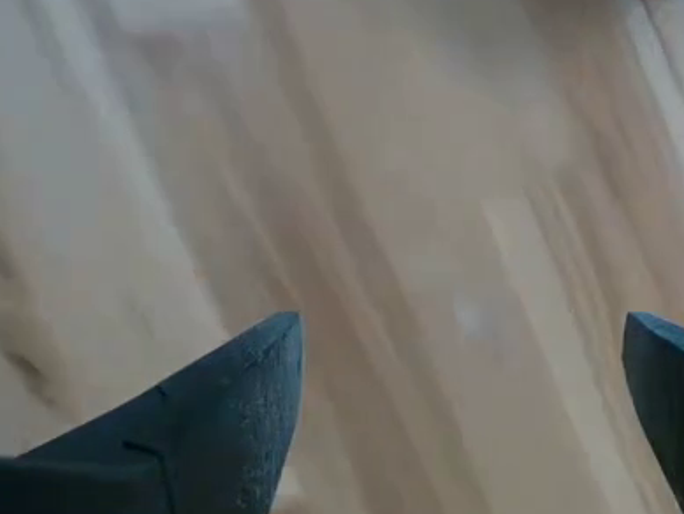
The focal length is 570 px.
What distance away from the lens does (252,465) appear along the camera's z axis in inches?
3.36

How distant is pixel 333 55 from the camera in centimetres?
17.9

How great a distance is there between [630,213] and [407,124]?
0.084m

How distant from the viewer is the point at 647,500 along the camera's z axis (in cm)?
18.7

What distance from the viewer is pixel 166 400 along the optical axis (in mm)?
75

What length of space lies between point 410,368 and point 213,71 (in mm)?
110

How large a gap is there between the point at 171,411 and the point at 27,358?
12.1 cm

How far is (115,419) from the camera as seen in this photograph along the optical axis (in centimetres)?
7.0

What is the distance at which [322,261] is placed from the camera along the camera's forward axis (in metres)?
0.179

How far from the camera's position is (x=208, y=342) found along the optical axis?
0.176 meters

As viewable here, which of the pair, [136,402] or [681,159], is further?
[681,159]

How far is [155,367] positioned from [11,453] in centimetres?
4.3

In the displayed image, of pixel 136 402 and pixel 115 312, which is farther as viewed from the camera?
pixel 115 312

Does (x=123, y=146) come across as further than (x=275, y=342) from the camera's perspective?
Yes

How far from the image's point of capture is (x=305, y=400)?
178mm

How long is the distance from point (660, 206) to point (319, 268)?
12.1 centimetres

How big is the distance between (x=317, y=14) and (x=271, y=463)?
139mm

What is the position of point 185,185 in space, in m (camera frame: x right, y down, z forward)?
(-0.046, -0.021, 0.176)

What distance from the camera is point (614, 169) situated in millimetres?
187

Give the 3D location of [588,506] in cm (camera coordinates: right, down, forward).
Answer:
(8.3, 8.4, 18.5)

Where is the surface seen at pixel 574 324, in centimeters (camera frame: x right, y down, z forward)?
(7.9, 2.3, 18.5)
